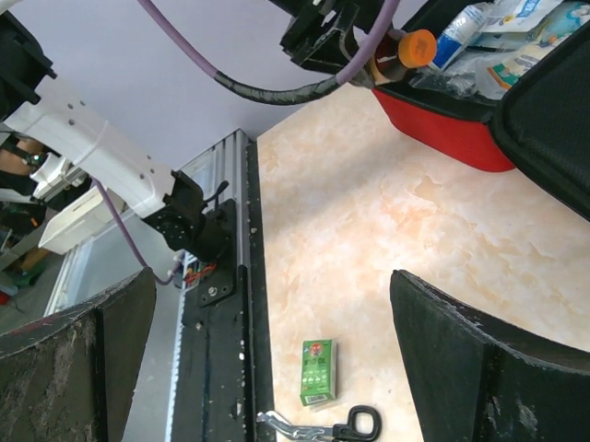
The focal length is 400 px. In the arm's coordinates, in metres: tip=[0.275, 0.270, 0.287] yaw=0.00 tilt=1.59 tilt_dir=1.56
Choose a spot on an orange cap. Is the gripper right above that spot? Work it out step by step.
Orange cap: at (417, 46)
Going straight down, the gripper lands at: (461, 436)
Offset right in the picture: about 0.083 m (measured in the arm's xy plane; from this camera angle, the point appears left of the landing spot)
Offset up in the picture: about 0.245 m
Picture right, in the arm's axes = (cos(yaw), sin(yaw)) = (cos(0.00), sin(0.00)) = (1.000, 0.000)
Picture up, in the arm's axes = (-sin(yaw), cos(yaw)) = (0.000, 1.000)
Move = offset right * picture right + offset up * picture up = 0.083 * (1.000, 0.000) + 0.245 * (0.000, 1.000) = (0.083, 0.245) m
Goal = tip + move = (0.275, 0.270) + (0.083, 0.245) = (0.358, 0.515) m
Length of the move = sqrt(0.083^2 + 0.245^2) = 0.259 m
Lined up (within 0.02 m)? 0.259 >= 0.02, so no
